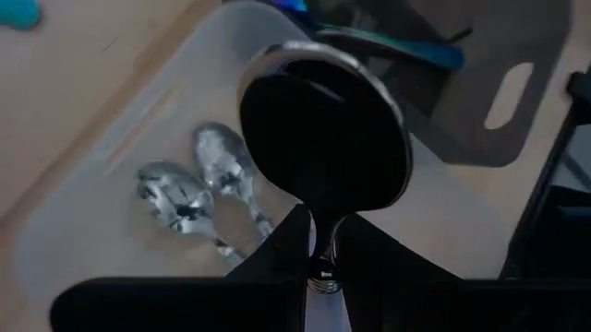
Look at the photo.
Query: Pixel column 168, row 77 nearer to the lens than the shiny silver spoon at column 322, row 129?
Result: no
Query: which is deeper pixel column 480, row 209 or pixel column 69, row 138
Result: Looks like pixel column 480, row 209.
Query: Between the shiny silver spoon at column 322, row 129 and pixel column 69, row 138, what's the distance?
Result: That's roughly 15.6 cm.
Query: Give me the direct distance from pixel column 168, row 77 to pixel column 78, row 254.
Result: It's about 11.5 cm.
